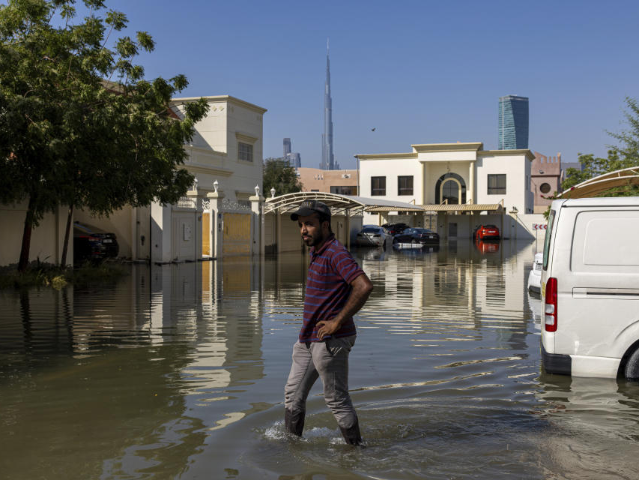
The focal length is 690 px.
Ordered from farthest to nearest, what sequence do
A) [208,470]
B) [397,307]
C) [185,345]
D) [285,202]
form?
[285,202] → [397,307] → [185,345] → [208,470]

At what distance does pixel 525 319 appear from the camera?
462 inches

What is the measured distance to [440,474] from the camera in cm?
454

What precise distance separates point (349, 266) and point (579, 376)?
11.0ft

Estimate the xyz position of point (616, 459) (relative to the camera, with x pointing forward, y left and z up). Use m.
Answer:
(4.77, -2.05, -1.51)

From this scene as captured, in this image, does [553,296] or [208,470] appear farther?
[553,296]

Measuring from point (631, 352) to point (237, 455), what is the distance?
13.3ft

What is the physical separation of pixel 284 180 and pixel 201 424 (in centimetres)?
6695

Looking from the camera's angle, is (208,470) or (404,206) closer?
(208,470)

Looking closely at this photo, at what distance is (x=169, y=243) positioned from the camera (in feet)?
85.5

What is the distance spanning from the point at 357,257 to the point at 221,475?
28432 millimetres

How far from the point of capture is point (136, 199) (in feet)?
65.0

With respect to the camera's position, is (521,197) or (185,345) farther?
(521,197)

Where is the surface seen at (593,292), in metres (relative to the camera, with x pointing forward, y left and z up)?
(6.57, -2.61, -0.50)

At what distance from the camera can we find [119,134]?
638 inches

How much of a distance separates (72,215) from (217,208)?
31.0 feet

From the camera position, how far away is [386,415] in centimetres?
588

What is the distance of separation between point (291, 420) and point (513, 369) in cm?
355

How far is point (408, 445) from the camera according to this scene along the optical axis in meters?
5.10

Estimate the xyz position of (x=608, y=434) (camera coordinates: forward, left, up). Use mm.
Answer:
(5325, -2230, -1499)

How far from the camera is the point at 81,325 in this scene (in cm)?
1084

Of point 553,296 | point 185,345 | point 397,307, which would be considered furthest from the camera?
point 397,307

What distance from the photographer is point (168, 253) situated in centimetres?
2601
